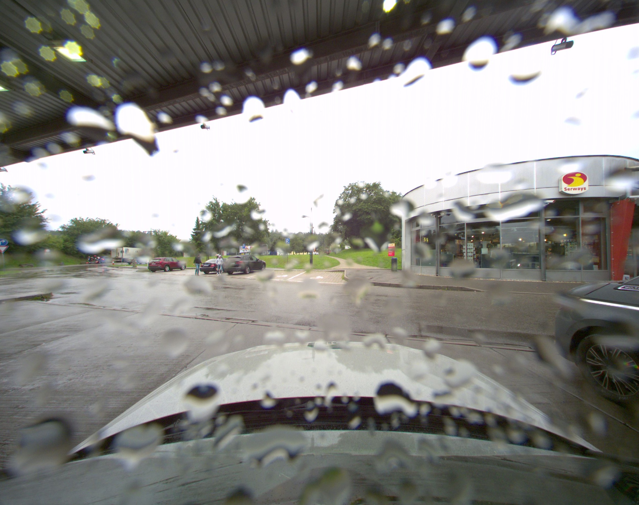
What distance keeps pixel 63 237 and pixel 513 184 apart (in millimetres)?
76202

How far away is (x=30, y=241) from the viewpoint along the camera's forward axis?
133 feet

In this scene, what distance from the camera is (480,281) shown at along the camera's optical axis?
10803 millimetres

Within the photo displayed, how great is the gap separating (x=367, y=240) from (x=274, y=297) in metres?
43.7

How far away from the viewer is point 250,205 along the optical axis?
54.0 m

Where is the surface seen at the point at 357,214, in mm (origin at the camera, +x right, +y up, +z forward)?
(6712, 7288, 48061)

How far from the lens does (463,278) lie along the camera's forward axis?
40.9ft

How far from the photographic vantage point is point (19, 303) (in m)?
7.77

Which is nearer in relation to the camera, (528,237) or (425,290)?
(425,290)

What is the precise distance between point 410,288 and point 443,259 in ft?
18.0

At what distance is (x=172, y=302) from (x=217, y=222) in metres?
52.3

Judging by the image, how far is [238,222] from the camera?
57.4 meters

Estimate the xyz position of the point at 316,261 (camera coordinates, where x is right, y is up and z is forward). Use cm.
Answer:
(-89, -113, 2694)

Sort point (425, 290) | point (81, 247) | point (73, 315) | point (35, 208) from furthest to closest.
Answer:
1. point (81, 247)
2. point (35, 208)
3. point (425, 290)
4. point (73, 315)

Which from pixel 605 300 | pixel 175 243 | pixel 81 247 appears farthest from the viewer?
pixel 175 243

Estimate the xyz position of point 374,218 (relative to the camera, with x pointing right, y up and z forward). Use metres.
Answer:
(9.30, 5.89, 44.28)

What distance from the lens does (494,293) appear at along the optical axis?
862 centimetres

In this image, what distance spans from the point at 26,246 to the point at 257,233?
37.8m

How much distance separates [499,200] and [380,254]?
62.3ft

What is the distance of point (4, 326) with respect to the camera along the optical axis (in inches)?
206

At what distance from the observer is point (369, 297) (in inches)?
320

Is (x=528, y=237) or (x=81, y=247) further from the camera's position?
(x=81, y=247)

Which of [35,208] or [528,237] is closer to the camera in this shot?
[528,237]
